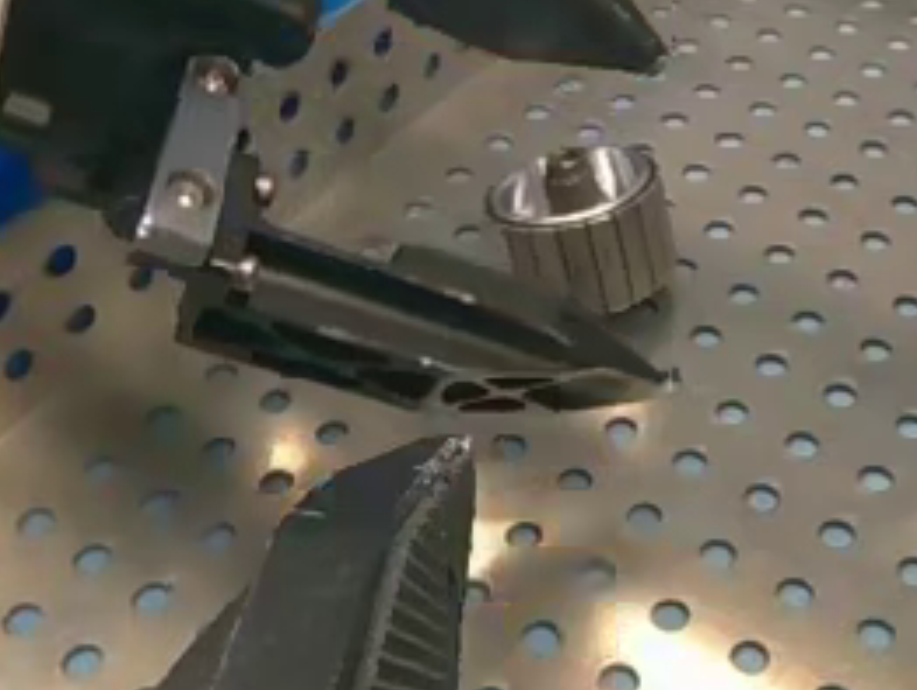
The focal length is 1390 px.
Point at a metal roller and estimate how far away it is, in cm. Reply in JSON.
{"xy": [582, 215], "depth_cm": 28.5}
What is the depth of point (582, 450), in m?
0.272
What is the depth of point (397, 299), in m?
0.220
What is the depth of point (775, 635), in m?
0.244
